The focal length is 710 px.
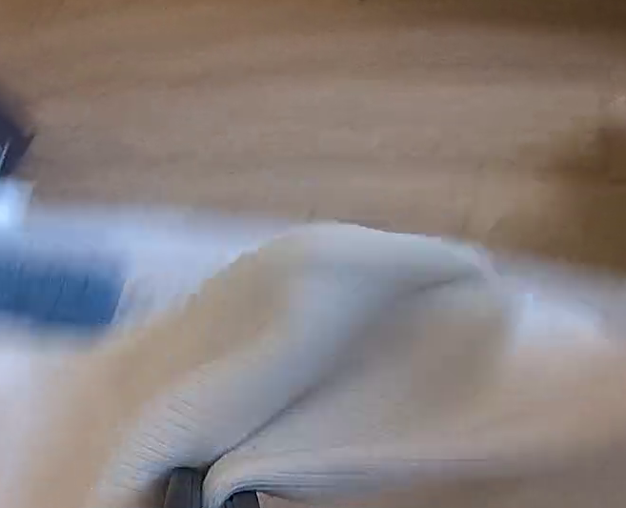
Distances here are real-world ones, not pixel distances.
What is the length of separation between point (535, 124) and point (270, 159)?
0.314 metres

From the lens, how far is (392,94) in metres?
0.842

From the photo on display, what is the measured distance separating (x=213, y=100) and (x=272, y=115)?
0.317 feet

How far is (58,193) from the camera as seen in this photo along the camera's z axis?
93.9 centimetres

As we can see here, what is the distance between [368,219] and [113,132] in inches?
15.96

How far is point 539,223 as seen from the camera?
71.3cm

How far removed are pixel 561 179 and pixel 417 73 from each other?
22.5cm

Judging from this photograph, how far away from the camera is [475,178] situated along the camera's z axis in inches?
29.83

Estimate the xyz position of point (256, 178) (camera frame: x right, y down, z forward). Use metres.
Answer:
(-0.066, -0.089, 0.844)

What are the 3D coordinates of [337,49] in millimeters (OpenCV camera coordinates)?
(37, -265, 902)

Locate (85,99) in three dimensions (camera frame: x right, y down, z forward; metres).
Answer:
(-0.334, -0.237, 1.016)

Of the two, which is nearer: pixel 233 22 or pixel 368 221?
pixel 368 221

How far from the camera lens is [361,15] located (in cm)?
91.7

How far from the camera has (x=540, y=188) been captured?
2.394 feet

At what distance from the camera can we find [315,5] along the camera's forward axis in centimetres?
95.5

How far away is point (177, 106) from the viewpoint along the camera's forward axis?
3.099 feet

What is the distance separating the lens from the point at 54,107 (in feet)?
3.374

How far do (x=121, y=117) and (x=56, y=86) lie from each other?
0.173 meters

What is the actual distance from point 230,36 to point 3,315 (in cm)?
77.7
